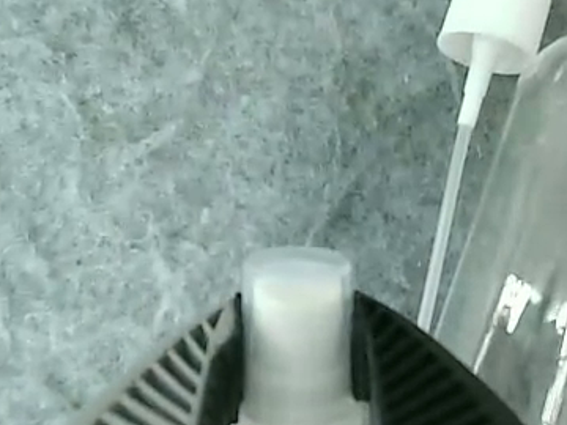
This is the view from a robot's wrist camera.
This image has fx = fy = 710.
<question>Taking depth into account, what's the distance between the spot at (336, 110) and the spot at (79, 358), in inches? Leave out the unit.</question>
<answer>3.7</answer>
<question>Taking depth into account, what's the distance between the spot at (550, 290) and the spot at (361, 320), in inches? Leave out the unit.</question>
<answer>2.7</answer>
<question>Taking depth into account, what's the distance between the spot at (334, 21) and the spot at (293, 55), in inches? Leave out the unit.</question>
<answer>0.6</answer>
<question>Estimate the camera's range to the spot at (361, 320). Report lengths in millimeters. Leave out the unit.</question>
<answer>127</answer>
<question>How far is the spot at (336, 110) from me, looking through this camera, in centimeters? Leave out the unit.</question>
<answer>18.8</answer>
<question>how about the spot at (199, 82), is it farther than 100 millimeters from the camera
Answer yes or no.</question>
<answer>Yes</answer>
